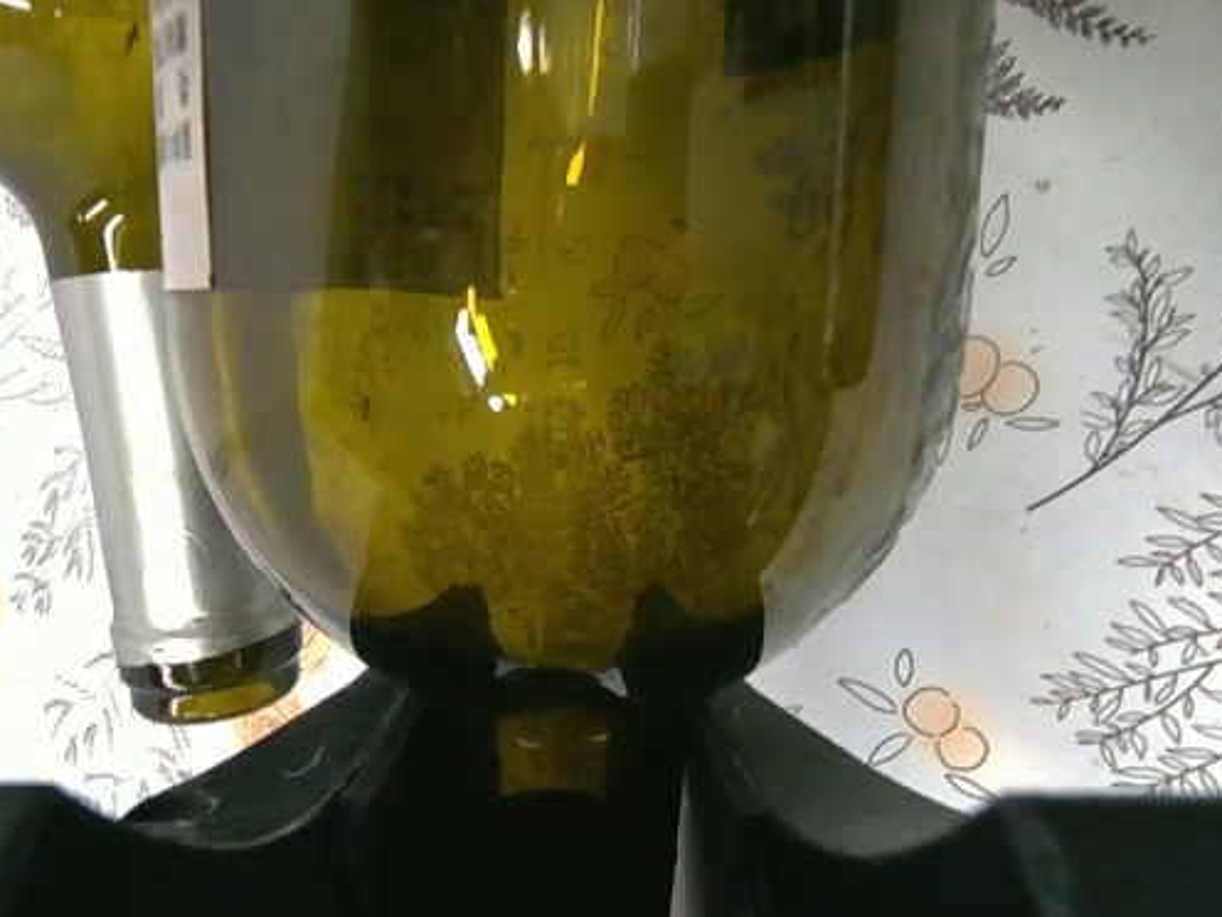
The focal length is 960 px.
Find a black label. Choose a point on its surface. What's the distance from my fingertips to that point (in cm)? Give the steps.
Where the fingertips would meet: at (557, 624), depth ≈ 14.9 cm
Black label: at (415, 225), depth ≈ 7.4 cm
Forward = object depth - fingertip depth = 7.4 - 14.9 = -7.5 cm
Right of the fingertips ≈ -1.0 cm
Down from the fingertips ≈ -4.0 cm
Straight-line distance = √(forward² + right² + down²) = √((-7.5)² + (-1.0)² + (-4.0)²) = 8.6 cm
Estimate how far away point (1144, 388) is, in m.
0.142
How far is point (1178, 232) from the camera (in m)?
0.136
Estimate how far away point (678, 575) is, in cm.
8.1
